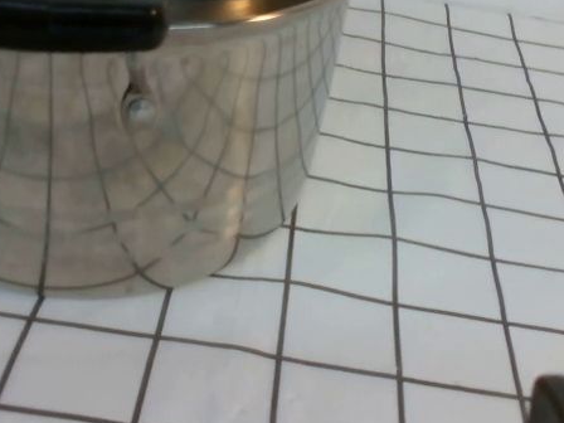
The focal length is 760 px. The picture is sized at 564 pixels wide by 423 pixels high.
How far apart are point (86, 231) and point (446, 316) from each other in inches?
6.16

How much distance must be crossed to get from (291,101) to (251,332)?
93 mm

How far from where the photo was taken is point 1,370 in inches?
10.73

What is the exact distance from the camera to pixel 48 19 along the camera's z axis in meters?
0.200

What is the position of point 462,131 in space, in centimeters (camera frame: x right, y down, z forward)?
(10.3, -4.6, 43.9)

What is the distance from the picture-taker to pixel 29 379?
272 millimetres

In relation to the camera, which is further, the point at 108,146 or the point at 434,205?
the point at 434,205

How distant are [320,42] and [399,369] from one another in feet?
0.430

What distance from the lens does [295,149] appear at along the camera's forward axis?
1.035 feet

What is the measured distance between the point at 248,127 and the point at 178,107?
0.127 ft

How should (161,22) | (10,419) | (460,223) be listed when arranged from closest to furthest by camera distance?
1. (161,22)
2. (10,419)
3. (460,223)

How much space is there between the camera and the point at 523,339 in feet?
1.072

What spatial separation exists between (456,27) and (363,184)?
0.204 m

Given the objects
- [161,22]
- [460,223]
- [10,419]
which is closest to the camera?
[161,22]

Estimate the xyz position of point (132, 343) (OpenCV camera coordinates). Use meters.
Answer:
(-0.057, 0.050, 0.290)

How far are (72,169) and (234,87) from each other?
60 millimetres

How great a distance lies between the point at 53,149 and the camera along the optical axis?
0.242m

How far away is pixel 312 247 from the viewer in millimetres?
347

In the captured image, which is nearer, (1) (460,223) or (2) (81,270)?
(2) (81,270)

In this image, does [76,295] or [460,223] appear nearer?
[76,295]

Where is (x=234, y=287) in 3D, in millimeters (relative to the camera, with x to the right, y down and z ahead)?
(-20, 32, 320)

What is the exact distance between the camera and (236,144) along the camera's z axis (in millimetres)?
281

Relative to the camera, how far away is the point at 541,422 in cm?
10.9
